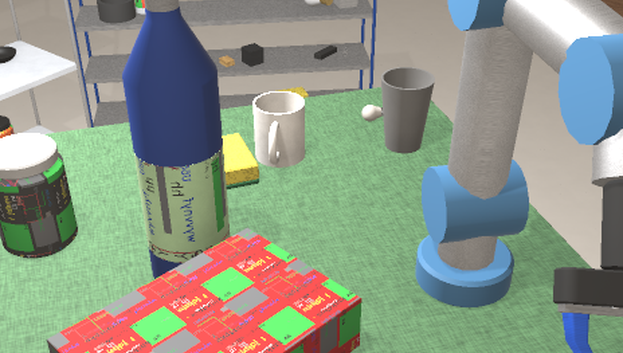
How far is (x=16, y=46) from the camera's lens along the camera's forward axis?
2.053 meters

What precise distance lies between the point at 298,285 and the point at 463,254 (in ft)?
0.574

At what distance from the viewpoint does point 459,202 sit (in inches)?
29.08

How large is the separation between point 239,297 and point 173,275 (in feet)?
0.239

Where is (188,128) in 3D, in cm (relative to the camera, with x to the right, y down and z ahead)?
(-11.3, -4.4, 71.6)

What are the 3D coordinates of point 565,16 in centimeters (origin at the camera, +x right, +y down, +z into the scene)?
(18.7, -11.7, 57.9)

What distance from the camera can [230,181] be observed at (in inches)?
38.53

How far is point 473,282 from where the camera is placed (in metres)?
0.776

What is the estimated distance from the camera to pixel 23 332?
2.507 ft

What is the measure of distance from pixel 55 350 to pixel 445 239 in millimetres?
375

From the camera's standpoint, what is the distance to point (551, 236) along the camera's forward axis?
0.898 metres

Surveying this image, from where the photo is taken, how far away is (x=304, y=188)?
98.6 centimetres

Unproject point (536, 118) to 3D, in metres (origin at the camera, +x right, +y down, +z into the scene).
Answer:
(0.808, -0.206, 2.817)

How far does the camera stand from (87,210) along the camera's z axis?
946 millimetres

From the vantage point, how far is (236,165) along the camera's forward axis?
979mm
